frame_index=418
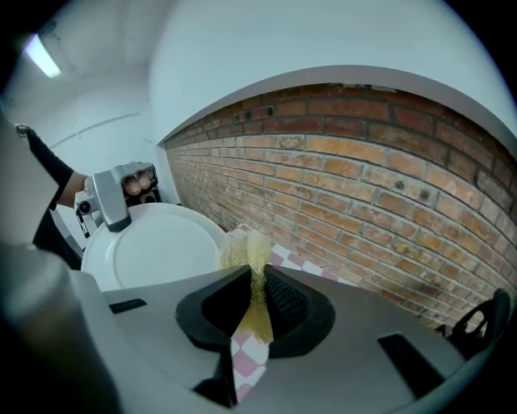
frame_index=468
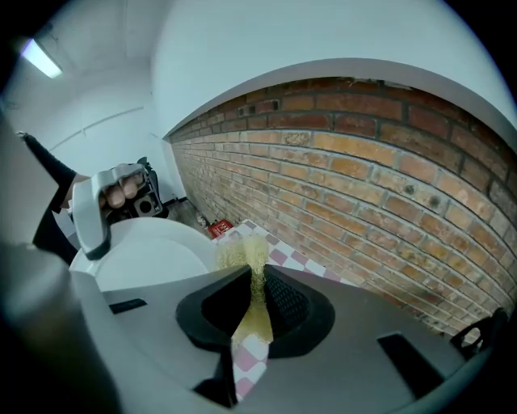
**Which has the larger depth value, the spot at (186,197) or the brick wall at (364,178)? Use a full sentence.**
Looking at the spot at (186,197) and the brick wall at (364,178), the one further back is the spot at (186,197).

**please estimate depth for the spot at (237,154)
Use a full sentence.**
The distance from the camera to the spot at (237,154) is 63.9 centimetres.

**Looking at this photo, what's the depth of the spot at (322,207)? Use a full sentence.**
The distance between the lens and the spot at (322,207) is 40.7 centimetres.

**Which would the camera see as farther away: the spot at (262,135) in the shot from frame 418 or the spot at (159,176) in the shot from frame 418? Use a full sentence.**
Of the spot at (262,135) in the shot from frame 418 and the spot at (159,176) in the shot from frame 418, the one farther from the camera is the spot at (159,176) in the shot from frame 418.

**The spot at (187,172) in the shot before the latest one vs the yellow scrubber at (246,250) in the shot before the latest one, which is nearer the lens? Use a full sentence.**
Comparing the spot at (187,172) in the shot before the latest one with the yellow scrubber at (246,250) in the shot before the latest one, the nearer to the camera is the yellow scrubber at (246,250) in the shot before the latest one.

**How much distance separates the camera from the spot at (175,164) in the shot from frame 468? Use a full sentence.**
The camera sees the spot at (175,164) in the shot from frame 468 at a depth of 223.2 centimetres.

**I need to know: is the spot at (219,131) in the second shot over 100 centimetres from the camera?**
no

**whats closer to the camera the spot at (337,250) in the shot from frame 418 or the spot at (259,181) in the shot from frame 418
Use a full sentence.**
Of the spot at (337,250) in the shot from frame 418 and the spot at (259,181) in the shot from frame 418, nearest the camera position is the spot at (337,250) in the shot from frame 418.

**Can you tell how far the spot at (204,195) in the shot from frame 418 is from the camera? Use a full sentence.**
The camera depth at the spot at (204,195) in the shot from frame 418 is 119.6 centimetres.

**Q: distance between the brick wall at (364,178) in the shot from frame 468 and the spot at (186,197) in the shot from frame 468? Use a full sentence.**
The segment joining the brick wall at (364,178) in the shot from frame 468 and the spot at (186,197) in the shot from frame 468 has a length of 310.7 centimetres.

